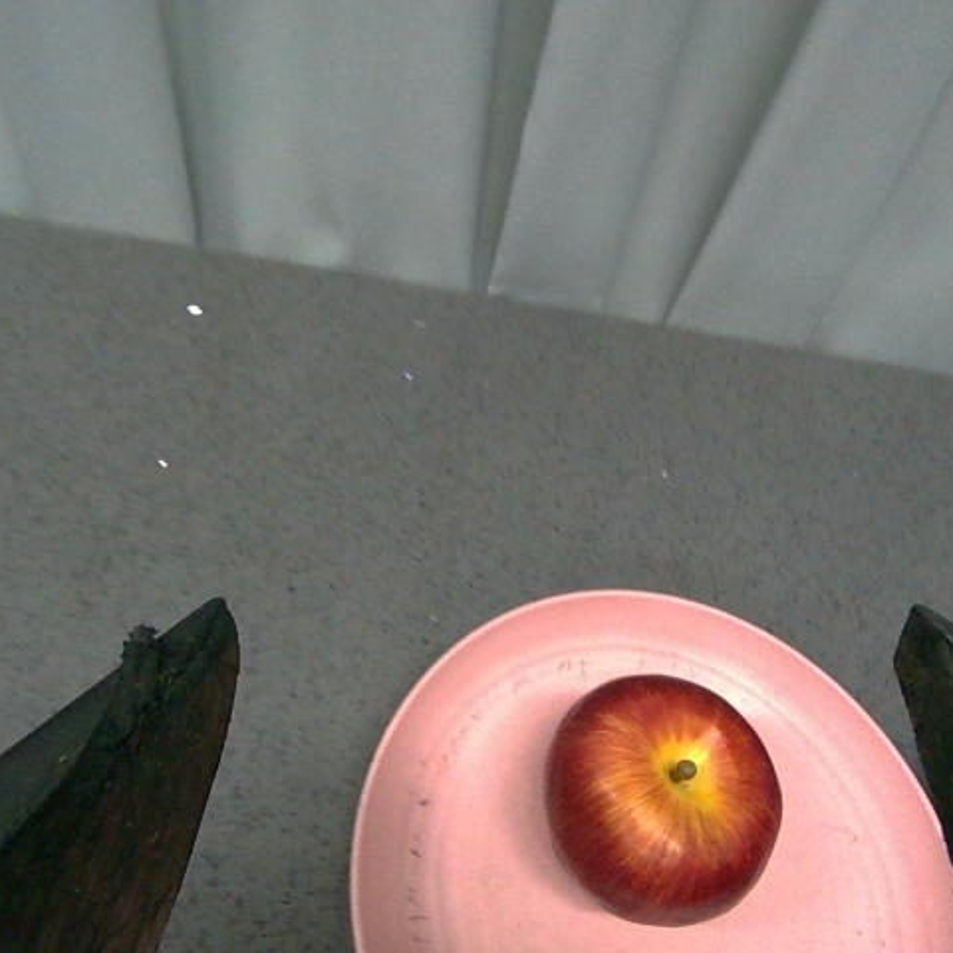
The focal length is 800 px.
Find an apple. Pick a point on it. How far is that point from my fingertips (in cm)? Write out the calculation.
Where the fingertips would meet: at (567, 633), depth ≈ 10.2 cm
Apple: at (662, 785), depth ≈ 25.2 cm
Forward = object depth - fingertip depth = 25.2 - 10.2 = 15.0 cm
Right of the fingertips ≈ 4.5 cm
Down from the fingertips ≈ 7.6 cm
Total distance = √(forward² + right² + down²) = √(15.0² + 4.5² + 7.6²) = 17.4 cm
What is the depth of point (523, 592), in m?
0.384
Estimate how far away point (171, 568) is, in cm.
36.6
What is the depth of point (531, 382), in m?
0.489
